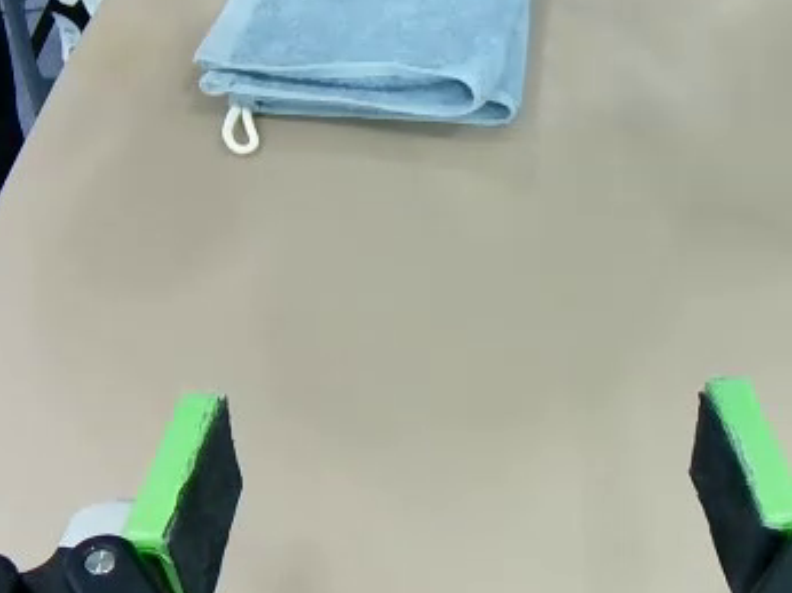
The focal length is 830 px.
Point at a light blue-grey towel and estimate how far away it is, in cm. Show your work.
Location: (353, 17)
Endpoints: (225, 6), (528, 32)
Size in the image = sqrt((528 - 225)^2 + (32 - 6)^2) = 304 px
Actual size ≈ 19.7 cm
Depth = focal length * actual size / size in the image = 830 * 19.7 / 304 = 53.8 cm
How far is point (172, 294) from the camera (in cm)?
39.9
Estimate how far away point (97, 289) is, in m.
0.398
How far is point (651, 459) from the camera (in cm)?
35.8
